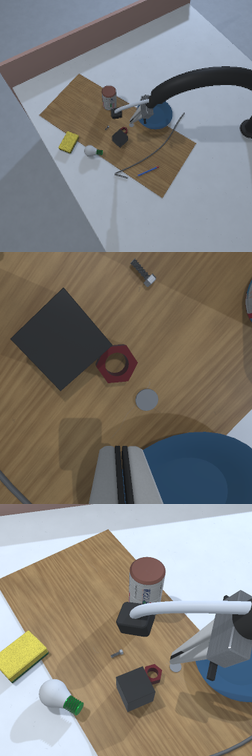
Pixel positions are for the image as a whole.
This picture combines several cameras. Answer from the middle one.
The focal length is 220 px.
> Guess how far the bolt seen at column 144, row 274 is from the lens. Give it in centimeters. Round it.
Approximately 20 centimeters.
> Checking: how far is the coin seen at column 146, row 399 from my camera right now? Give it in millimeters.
Its depth is about 225 millimeters.
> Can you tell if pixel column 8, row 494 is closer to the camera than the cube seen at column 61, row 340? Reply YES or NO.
NO
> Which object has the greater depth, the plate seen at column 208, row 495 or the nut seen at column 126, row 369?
The plate is deeper.
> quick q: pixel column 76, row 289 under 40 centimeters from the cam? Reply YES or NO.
YES
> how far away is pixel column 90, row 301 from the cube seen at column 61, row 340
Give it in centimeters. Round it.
That's roughly 6 centimeters.
